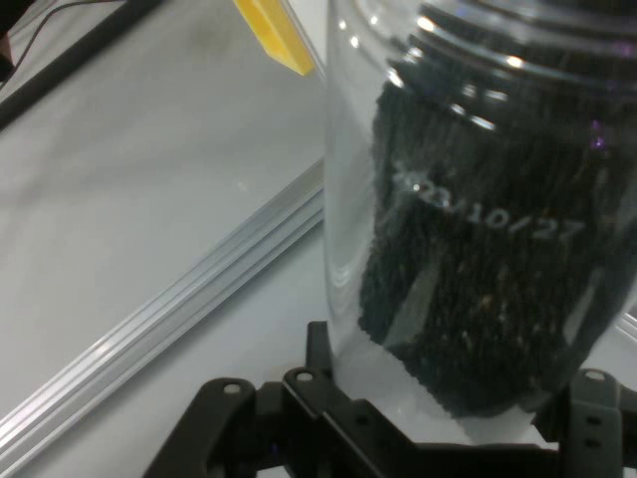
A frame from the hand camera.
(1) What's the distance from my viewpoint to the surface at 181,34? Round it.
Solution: 137 cm
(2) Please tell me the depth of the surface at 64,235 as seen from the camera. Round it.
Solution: 112 cm
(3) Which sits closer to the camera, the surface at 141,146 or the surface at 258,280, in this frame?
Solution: the surface at 258,280
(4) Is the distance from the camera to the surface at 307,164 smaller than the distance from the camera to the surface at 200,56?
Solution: yes
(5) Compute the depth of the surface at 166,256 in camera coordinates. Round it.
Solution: 102 cm
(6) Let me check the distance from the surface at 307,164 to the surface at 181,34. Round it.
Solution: 54 cm
